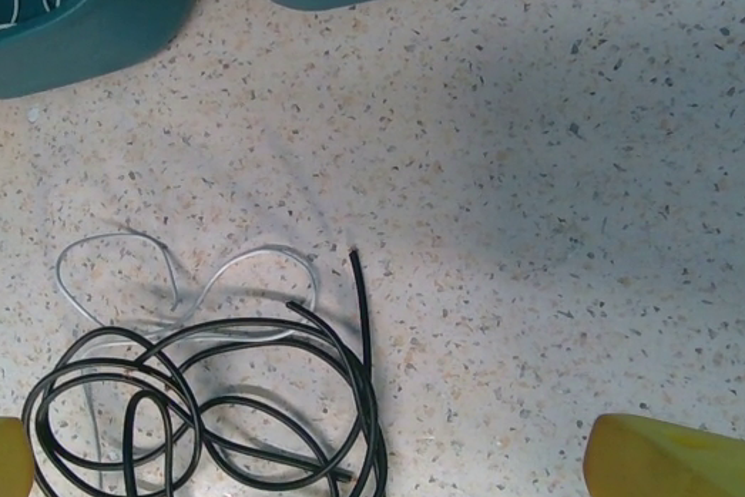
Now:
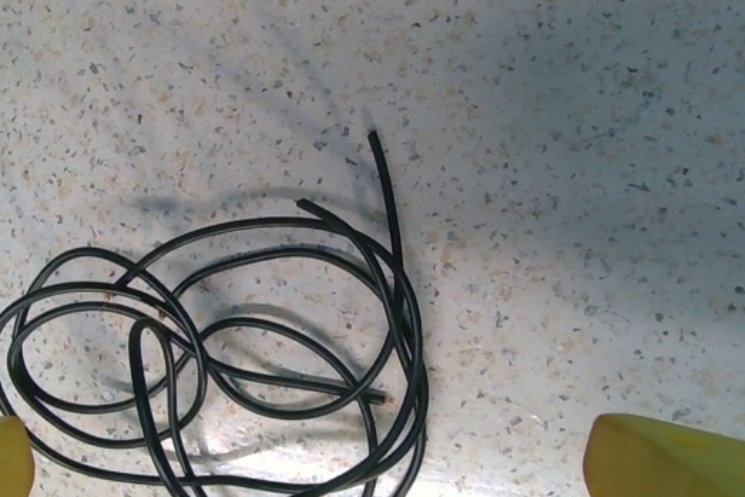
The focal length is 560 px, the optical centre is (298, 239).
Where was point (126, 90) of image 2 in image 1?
[156, 196]
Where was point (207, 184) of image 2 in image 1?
[216, 280]
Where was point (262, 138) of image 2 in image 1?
[265, 247]
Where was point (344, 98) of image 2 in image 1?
[333, 221]
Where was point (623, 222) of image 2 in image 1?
[552, 342]
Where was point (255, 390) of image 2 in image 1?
[242, 461]
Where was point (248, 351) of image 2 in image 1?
[238, 425]
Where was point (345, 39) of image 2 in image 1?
[338, 173]
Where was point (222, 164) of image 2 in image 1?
[231, 264]
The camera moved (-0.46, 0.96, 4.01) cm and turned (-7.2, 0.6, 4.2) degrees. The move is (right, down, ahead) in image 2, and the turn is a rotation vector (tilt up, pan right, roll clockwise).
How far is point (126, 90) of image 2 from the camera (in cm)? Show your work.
In image 1: (156, 196)
Lens distortion: small
With the camera's turn undone = (156, 196) rotated by (7.2, -0.6, -4.2) degrees = (142, 135)
Parallax in y = 135 - 90 = 45 px
Pixels from centre = 135 - 239 = -104 px
Depth = (focal length * move down - pixels from centre * move ahead) / parallax = (560 * 0.96 - (-104) * 4.01) / 45 = (537.6 - (-417.04)) / 45 = 954.64 / 45 = 21.2 cm
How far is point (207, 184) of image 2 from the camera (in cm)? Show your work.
In image 1: (216, 280)
Lens distortion: small
With the camera's turn undone = (216, 280) rotated by (7.2, -0.6, -4.2) degrees = (211, 216)
Parallax in y = 216 - 184 = 32 px
Pixels from centre = 216 - 239 = -23 px
Depth = (focal length * move down - pixels from centre * move ahead) / parallax = (560 * 0.96 - (-23) * 4.01) / 32 = (537.6 - (-92.23)) / 32 = 629.83 / 32 = 19.7 cm
